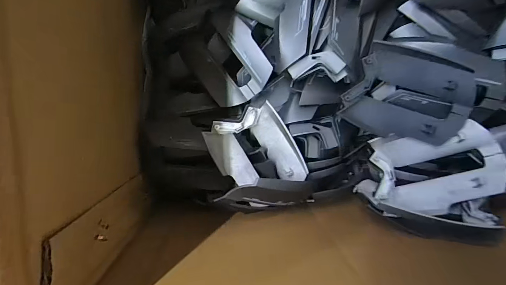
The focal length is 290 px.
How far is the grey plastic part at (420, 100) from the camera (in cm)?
19.4
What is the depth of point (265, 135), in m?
0.212
